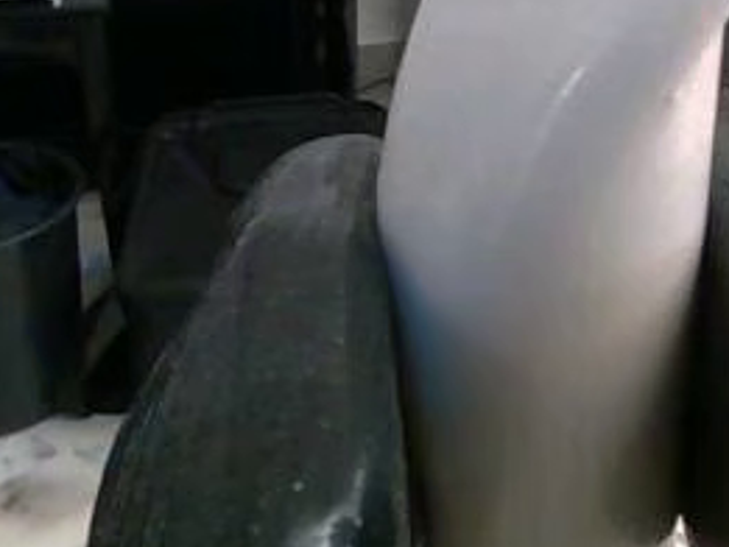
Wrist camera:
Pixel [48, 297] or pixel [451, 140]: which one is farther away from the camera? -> pixel [48, 297]
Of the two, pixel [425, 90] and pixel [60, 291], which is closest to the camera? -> pixel [425, 90]
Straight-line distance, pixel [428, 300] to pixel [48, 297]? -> 1195 millimetres
